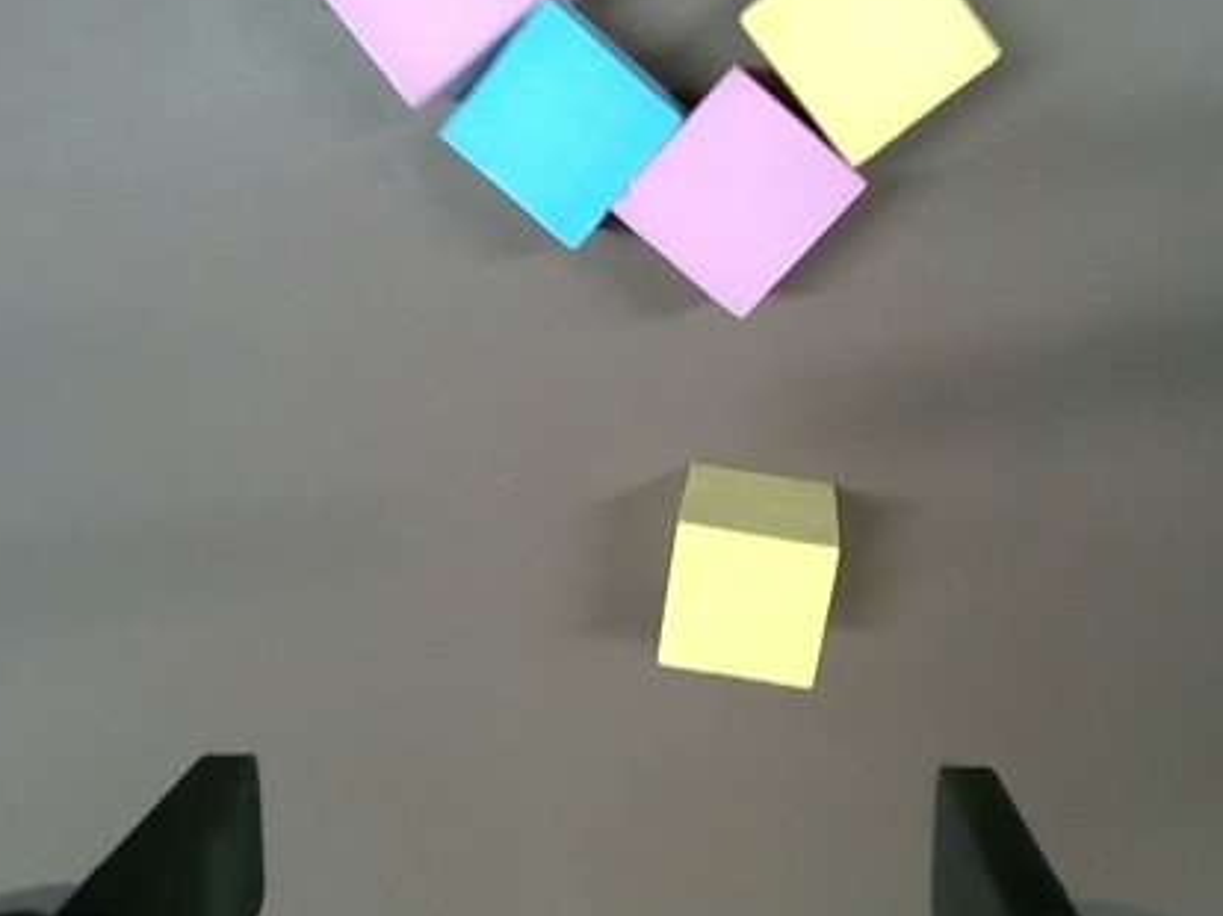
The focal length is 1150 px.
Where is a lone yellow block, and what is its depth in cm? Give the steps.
Location: (754, 577)
Endpoints: (735, 679), (768, 478)
Apparent size = √((768 − 735)² + (679 − 478)²) = 204 px
True size ≈ 8.1 cm
Depth = focal length × true size / apparent size = 1150 × 8.1 / 204 = 45.7 cm
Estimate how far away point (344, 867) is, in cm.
54.8
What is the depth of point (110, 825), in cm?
54.9
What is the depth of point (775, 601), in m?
0.426
